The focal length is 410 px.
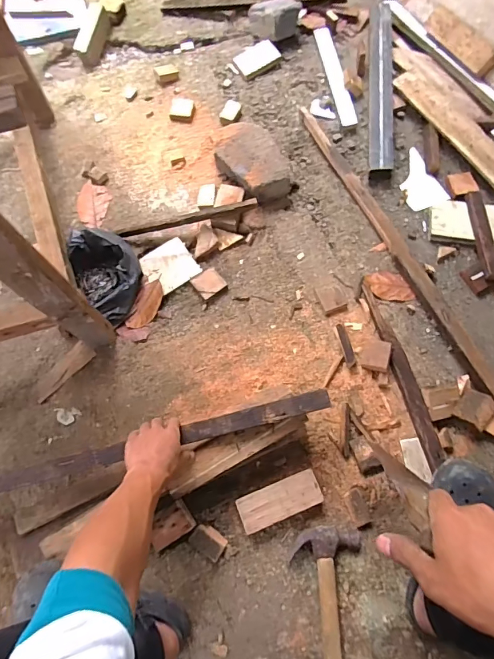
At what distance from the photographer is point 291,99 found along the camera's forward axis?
3.629 ft

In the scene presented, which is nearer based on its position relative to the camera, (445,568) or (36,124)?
(445,568)

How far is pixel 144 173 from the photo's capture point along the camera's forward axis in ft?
3.365

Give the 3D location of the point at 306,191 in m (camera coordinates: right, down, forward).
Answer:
(0.147, -0.338, 1.016)

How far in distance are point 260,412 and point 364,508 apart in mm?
268

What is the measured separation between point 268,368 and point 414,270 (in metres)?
0.368

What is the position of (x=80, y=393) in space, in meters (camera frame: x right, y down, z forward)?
(-0.342, 0.132, 0.849)

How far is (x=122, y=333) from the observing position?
2.906 ft

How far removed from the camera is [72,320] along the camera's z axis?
73.7cm

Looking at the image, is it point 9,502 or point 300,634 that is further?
point 9,502

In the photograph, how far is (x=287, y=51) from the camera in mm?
1145

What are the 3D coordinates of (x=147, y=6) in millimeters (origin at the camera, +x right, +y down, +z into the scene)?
(-303, -981, 1255)

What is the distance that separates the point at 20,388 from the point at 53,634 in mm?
680

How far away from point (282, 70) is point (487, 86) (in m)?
0.521

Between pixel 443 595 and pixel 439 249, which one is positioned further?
pixel 439 249

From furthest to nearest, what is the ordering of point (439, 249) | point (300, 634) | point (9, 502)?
1. point (439, 249)
2. point (9, 502)
3. point (300, 634)

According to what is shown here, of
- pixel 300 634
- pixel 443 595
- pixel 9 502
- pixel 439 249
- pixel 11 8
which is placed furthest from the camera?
pixel 11 8

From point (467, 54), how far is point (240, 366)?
3.081 feet

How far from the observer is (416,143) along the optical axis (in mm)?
1029

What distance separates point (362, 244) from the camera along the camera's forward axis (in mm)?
941

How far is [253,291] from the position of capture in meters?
0.919

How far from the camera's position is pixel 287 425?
0.708 m

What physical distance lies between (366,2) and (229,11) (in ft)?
1.324
